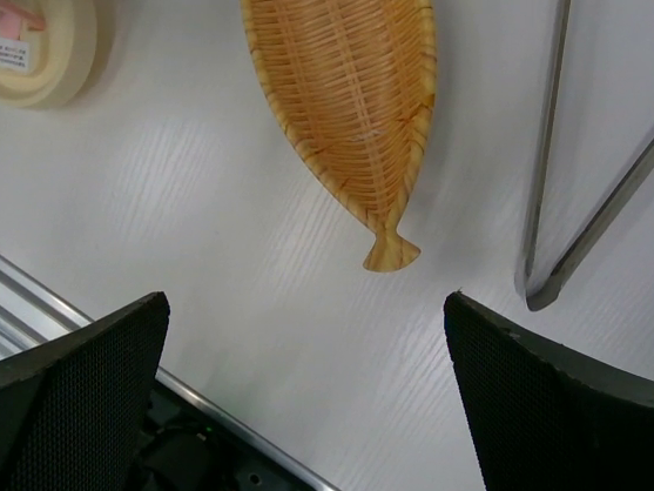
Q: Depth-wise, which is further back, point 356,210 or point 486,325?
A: Point 356,210
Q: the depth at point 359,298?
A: About 31.0 centimetres
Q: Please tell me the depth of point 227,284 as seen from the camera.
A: About 33.3 centimetres
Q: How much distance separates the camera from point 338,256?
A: About 31.0 centimetres
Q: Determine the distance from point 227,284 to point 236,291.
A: About 0.9 centimetres
